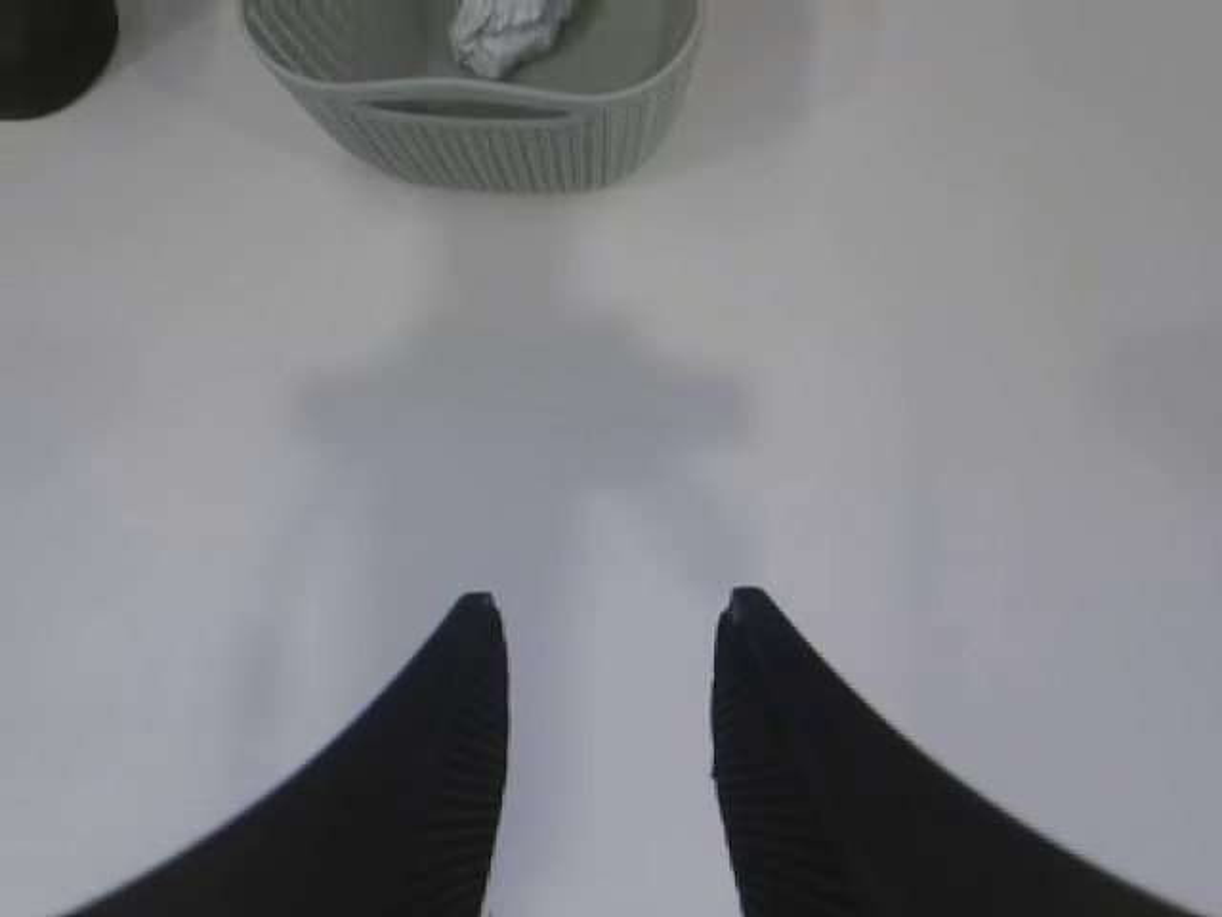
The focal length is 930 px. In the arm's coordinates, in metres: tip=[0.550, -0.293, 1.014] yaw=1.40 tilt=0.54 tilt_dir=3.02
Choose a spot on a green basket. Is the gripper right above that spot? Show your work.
Green basket: at (480, 134)
Where the gripper would land: (613, 562)
Gap right in the picture ≈ -0.042 m
Gap up in the picture ≈ 0.141 m
Picture right, in the arm's axes = (cos(yaw), sin(yaw)) = (cos(1.40), sin(1.40)) = (0.170, 0.985)
Picture up, in the arm's axes = (-sin(yaw), cos(yaw)) = (-0.985, 0.170)
Move = gap right × picture right + gap up × picture up = -0.042 × (0.170, 0.985) + 0.141 × (-0.985, 0.170) = (-0.146, -0.017) m
Goal = tip + move = (0.550, -0.293) + (-0.146, -0.017) = (0.404, -0.310) m
Length of the move = √((-0.146)² + (-0.017)²) = 0.147 m
Lined up (within 0.02 m)? 0.147 ≥ 0.02, so no
